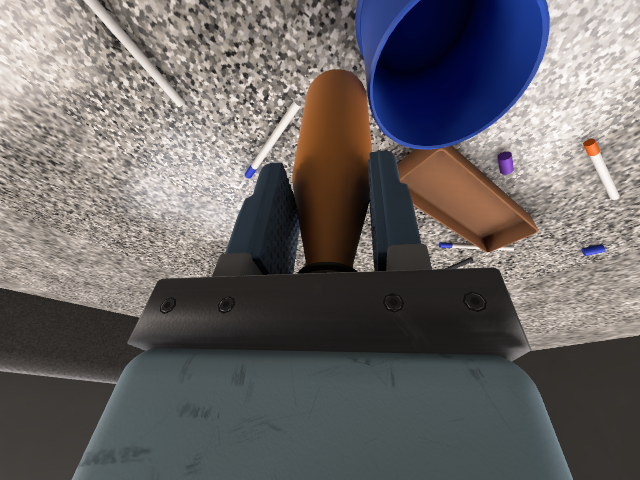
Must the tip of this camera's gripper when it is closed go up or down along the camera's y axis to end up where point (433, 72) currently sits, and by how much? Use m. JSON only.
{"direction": "up", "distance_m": 0.141}

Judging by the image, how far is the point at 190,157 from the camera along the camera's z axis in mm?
381

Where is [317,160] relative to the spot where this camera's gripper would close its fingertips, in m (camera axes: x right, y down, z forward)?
(-0.006, -0.011, -0.009)

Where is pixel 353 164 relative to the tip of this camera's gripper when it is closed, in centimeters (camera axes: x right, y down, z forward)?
(1.0, -0.9, -0.9)

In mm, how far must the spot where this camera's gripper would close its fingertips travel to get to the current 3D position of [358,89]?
80

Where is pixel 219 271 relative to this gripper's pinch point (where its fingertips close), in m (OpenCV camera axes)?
(-0.038, 0.035, -0.046)

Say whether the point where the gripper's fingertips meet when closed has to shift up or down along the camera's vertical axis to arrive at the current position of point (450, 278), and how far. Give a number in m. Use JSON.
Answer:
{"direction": "down", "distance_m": 0.035}

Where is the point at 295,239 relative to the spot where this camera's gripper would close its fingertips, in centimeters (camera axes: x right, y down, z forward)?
(-1.8, 2.5, 0.2)

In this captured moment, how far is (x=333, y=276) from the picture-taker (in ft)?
0.23

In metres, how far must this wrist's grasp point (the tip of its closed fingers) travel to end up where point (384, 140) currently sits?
0.25

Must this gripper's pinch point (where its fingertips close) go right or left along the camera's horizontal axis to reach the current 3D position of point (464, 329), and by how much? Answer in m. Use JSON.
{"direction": "right", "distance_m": 0.026}

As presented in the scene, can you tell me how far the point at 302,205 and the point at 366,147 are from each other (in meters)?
0.05

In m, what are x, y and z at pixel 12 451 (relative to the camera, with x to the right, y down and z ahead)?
(-1.561, 1.073, 1.317)

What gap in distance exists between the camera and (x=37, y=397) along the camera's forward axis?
56.75 inches

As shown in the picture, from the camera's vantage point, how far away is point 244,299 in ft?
0.23

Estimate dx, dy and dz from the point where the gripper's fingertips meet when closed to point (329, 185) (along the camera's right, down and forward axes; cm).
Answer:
(-0.1, 0.2, -1.5)

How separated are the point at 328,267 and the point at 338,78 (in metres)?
0.13

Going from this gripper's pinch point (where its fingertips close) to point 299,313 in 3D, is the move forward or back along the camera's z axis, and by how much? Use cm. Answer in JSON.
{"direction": "back", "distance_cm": 6.4}

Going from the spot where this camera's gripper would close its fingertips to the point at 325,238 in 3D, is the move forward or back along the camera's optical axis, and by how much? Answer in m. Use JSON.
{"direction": "back", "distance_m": 0.025}

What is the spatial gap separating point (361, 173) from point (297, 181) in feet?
0.10
